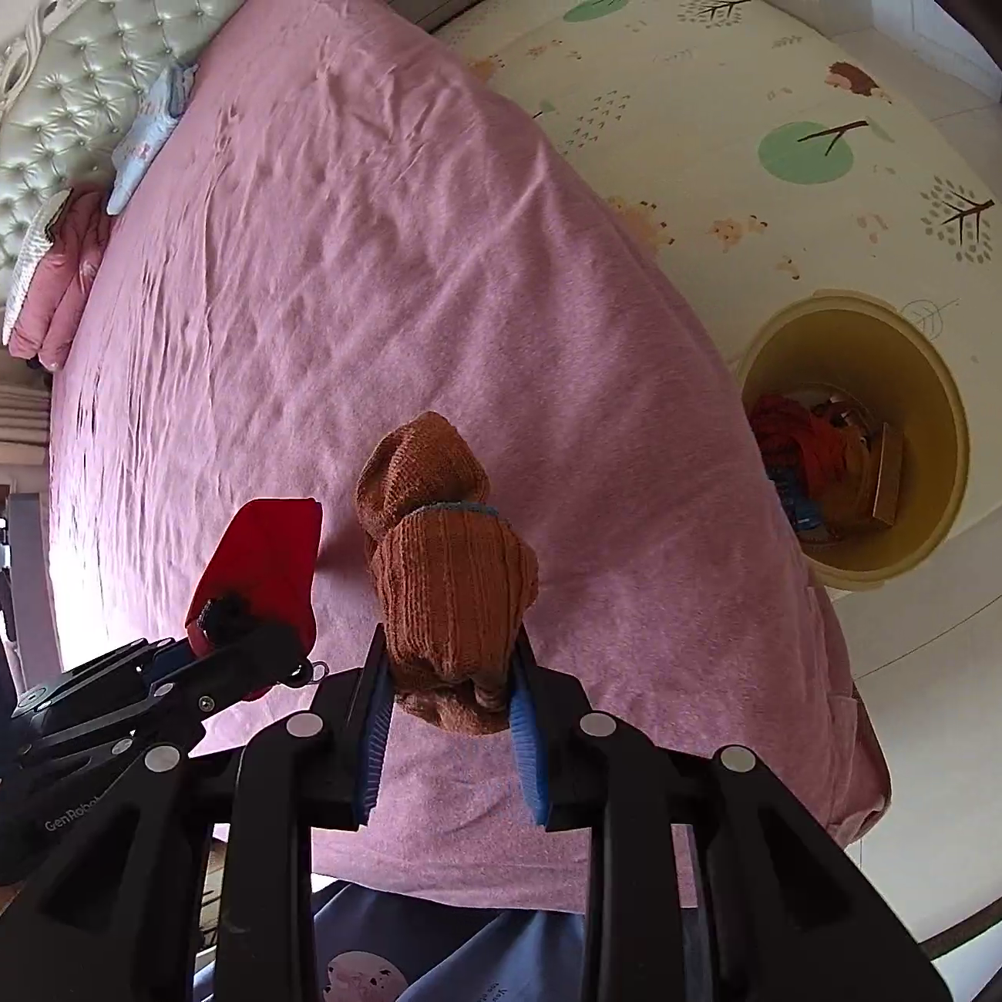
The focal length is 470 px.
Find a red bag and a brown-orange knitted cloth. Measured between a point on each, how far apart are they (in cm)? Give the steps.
Red bag: pixel (265, 561), depth ≈ 15.5 cm
Brown-orange knitted cloth: pixel (451, 569), depth ≈ 10.6 cm
Gap in the image plane ≈ 6.4 cm
Depth gap = 15.5 - 10.6 = 4.9 cm
Straight-line distance = √(gap in the image plane² + depth gap²) = √(6.4² + 4.9²) = 8.1 cm
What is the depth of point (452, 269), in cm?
27.5
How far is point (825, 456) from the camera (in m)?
0.442
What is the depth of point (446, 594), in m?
0.104
